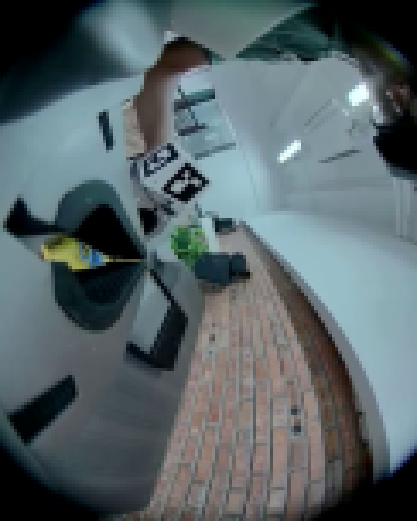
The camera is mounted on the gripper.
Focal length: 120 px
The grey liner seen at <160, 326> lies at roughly 12.7 inches from the camera.
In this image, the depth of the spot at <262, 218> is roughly 107.4 inches.
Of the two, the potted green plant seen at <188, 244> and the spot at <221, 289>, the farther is the spot at <221, 289>.
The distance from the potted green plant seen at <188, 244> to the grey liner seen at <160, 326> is 12.0 inches.
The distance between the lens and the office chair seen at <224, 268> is 41.6 inches.
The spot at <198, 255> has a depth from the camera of 19.1 inches.
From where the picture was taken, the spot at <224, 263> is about 44.1 inches away.
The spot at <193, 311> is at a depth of 26.1 inches.
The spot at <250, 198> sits 132.6 inches from the camera.
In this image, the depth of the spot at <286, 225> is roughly 64.9 inches.
